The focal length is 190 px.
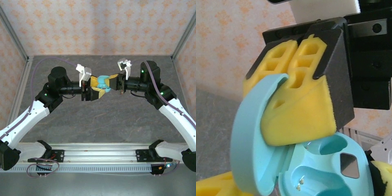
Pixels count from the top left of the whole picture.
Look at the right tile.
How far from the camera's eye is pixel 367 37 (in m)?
0.124

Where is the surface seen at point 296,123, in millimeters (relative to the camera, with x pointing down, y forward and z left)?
(12, 85, -1)

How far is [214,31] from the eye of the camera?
0.703 meters

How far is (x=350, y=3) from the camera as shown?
0.423 feet

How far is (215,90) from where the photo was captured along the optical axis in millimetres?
819

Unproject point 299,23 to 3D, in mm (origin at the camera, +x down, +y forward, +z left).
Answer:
(-55, 141, -4)

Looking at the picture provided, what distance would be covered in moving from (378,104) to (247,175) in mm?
110

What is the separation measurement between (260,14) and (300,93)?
2.099 feet

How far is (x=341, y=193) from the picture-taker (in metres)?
0.073

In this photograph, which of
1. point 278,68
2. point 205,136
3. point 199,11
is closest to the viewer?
point 278,68

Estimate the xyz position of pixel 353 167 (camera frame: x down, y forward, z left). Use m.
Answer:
(0.031, 0.081, -0.026)

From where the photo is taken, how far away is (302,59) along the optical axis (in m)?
0.102

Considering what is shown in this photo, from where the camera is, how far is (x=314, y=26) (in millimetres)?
121

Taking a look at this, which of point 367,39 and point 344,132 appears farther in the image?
point 344,132

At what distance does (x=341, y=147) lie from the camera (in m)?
0.100

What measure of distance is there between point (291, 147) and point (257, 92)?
0.034 m

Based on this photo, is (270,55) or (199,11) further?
(199,11)

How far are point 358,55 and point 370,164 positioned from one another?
0.246 ft

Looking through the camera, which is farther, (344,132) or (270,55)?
(344,132)

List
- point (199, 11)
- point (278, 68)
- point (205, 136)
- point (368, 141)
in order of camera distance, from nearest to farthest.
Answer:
point (278, 68)
point (205, 136)
point (199, 11)
point (368, 141)

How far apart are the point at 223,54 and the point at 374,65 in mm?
707

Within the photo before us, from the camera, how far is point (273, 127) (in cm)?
8.0
